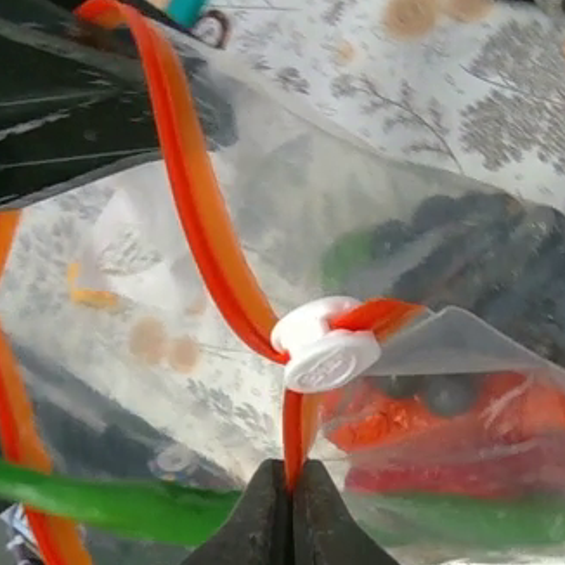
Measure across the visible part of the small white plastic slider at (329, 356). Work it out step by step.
Actual size ≈ 1.5 cm
Edge pixels: (311, 302), (339, 386)
Size in pixels = √((339 − 311)² + (386 − 302)²) = 89 px
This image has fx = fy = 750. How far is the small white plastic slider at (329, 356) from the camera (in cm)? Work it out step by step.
Distance from the camera = focal length × actual size ÷ size in pixels = 750 × 1.5 ÷ 89 = 12.6 cm
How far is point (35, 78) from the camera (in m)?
0.19
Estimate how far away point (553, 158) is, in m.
0.43
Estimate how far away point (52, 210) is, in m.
0.67
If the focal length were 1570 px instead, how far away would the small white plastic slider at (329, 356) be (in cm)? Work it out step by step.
Distance from the camera = focal length × actual size ÷ size in pixels = 1570 × 1.5 ÷ 89 = 26.5 cm
